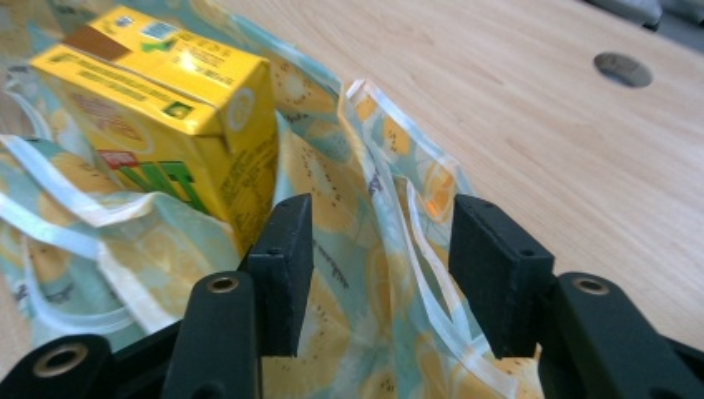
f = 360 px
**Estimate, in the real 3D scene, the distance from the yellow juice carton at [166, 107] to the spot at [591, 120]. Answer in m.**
0.292

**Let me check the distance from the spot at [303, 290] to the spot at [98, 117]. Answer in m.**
0.094

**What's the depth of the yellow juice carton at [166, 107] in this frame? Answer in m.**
0.104

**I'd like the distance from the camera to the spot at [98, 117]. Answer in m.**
0.119

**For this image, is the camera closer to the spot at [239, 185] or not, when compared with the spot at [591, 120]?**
Yes.

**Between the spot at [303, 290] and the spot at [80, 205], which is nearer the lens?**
spot at [303, 290]

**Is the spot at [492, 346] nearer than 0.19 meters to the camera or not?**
Yes.

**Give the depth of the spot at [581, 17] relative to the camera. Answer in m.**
0.357

